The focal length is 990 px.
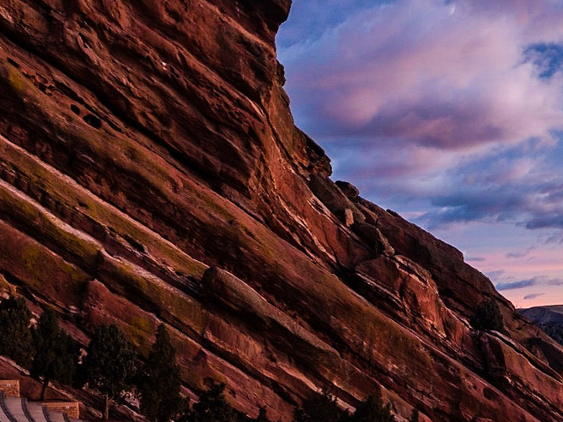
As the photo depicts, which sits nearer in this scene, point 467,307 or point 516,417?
point 516,417

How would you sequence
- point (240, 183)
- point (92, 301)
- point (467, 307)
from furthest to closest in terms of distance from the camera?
point (467, 307)
point (240, 183)
point (92, 301)

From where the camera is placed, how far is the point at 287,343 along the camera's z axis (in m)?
46.5

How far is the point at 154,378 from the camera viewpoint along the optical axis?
125ft

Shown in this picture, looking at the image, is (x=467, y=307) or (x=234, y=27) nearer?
(x=234, y=27)

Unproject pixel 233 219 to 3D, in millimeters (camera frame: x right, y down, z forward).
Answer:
(-2222, 401, 49694)

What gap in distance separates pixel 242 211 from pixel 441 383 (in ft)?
43.2

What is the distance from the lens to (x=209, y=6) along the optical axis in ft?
178

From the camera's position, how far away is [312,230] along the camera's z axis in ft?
184

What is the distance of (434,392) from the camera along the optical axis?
4846cm

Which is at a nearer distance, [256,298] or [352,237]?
[256,298]

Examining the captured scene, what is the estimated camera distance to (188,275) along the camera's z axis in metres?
47.0

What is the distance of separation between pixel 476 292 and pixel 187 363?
31.4 m

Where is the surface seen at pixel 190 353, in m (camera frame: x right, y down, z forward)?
(-3.73, 6.06, 43.91)

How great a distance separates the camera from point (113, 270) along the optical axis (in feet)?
145

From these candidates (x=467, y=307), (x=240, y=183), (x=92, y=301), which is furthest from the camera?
(x=467, y=307)

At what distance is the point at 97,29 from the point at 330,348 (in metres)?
19.4

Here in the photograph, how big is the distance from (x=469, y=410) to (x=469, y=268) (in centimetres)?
2372

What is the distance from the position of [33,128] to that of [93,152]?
278 centimetres

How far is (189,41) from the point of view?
5343cm

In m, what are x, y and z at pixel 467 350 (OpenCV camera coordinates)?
(10.06, 7.63, 53.26)

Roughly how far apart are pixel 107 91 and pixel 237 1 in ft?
33.6

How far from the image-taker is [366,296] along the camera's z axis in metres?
52.3
